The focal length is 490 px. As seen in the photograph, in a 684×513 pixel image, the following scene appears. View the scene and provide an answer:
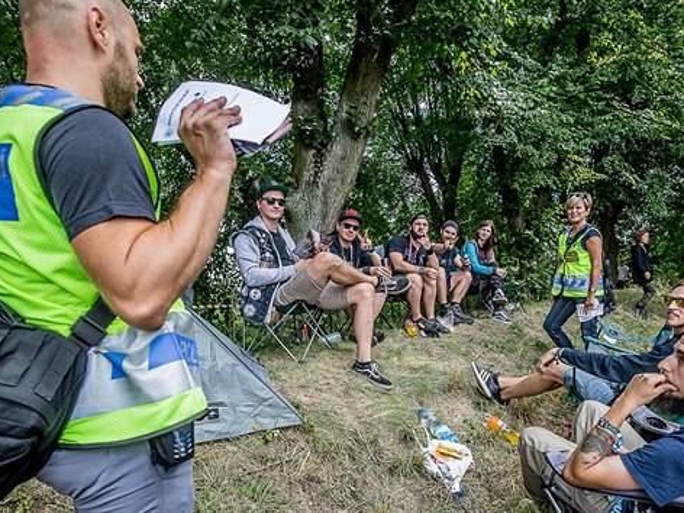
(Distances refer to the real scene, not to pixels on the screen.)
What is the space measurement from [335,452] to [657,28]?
1169 centimetres

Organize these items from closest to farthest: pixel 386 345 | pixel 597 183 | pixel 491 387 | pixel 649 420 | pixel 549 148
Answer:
pixel 649 420 < pixel 491 387 < pixel 386 345 < pixel 549 148 < pixel 597 183

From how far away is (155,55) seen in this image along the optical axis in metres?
7.60

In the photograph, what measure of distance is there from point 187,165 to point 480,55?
5.22m

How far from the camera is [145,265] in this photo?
932mm

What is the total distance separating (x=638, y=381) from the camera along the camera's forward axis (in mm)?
2374

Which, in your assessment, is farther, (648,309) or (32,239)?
(648,309)

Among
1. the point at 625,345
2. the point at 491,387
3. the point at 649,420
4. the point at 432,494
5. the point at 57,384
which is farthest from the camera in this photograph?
the point at 625,345

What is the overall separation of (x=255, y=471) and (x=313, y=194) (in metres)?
3.81

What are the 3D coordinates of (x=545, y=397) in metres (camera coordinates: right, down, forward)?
(2.08, 1.44, 4.85)

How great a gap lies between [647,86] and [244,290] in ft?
33.0

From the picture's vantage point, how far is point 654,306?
10.3 meters

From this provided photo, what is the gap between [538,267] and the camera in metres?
10.2

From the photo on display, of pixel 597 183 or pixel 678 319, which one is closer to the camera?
pixel 678 319

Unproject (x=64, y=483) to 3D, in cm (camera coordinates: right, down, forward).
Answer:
(-58, 47, 108)

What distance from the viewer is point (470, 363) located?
17.9ft

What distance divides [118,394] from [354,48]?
241 inches

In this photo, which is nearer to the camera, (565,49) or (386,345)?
(386,345)

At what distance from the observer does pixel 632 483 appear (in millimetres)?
2102

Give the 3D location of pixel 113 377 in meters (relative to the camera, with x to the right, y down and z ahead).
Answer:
(-0.46, 0.25, 1.05)

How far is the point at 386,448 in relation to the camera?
11.6 ft

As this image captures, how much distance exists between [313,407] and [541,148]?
8.09 m

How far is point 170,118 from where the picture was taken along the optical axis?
4.23ft
